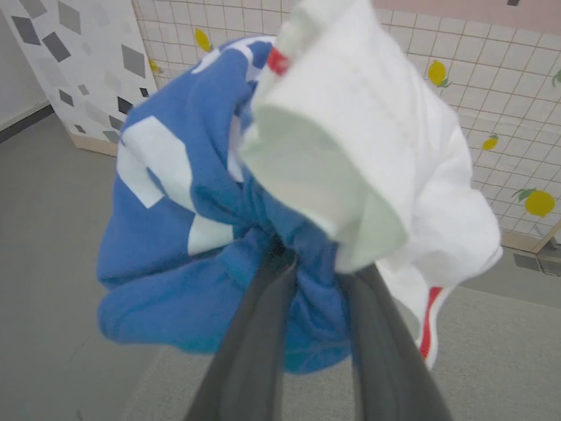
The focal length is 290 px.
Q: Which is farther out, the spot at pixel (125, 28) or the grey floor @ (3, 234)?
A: The grey floor @ (3, 234)
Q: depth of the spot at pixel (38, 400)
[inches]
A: Around 25.5 inches
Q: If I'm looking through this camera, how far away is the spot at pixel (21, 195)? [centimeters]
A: Around 111.4 centimeters
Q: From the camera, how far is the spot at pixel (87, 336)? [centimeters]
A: Around 74.1 centimeters
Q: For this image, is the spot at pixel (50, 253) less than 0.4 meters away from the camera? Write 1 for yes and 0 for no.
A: 0
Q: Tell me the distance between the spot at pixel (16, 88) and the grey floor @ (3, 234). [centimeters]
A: Around 78.1 centimeters
